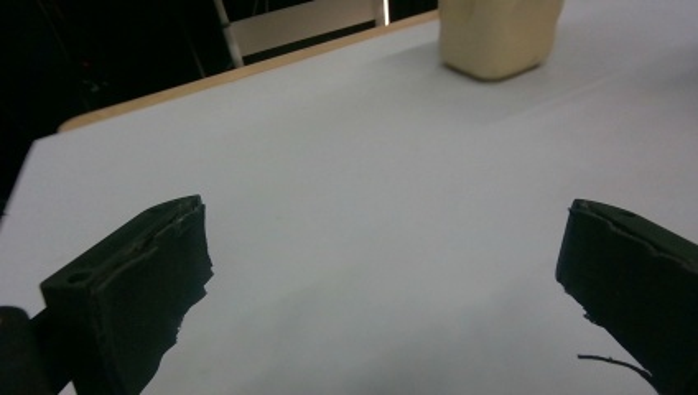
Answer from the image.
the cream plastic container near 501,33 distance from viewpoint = 28.3 centimeters
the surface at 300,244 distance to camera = 19.9 centimeters
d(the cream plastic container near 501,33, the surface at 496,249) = 19.4 centimeters
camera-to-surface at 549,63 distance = 33.3 centimeters
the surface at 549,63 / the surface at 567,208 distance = 20.3 centimeters
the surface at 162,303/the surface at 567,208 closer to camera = the surface at 162,303
